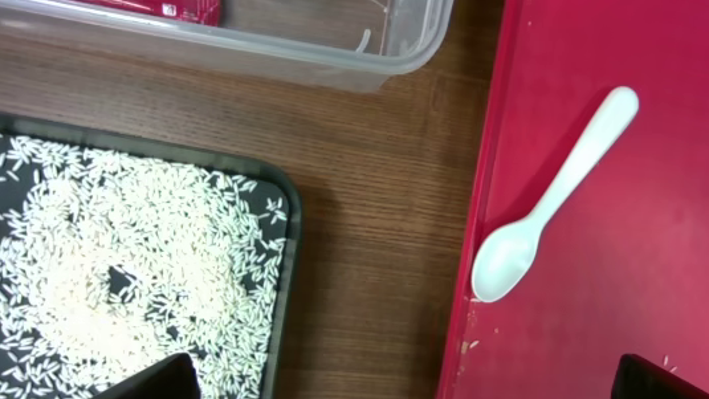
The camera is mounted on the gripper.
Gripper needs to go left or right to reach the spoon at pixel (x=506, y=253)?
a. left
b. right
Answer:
b
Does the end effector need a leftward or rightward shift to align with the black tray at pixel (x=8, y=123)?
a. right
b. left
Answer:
b
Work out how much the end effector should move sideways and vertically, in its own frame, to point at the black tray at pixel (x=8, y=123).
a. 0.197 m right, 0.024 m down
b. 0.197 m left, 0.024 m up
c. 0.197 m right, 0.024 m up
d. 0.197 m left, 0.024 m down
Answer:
b
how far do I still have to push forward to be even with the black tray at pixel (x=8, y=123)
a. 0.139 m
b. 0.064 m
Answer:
a
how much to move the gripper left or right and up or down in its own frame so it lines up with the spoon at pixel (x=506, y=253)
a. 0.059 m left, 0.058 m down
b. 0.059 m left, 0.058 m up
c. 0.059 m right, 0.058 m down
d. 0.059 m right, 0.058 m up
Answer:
c
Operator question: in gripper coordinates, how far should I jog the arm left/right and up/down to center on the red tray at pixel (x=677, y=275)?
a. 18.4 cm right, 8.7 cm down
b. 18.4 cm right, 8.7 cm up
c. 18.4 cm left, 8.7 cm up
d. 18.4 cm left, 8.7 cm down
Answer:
a
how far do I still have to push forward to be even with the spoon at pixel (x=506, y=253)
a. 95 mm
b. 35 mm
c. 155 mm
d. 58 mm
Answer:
c
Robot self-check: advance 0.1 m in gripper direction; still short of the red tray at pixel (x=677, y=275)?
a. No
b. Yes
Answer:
b
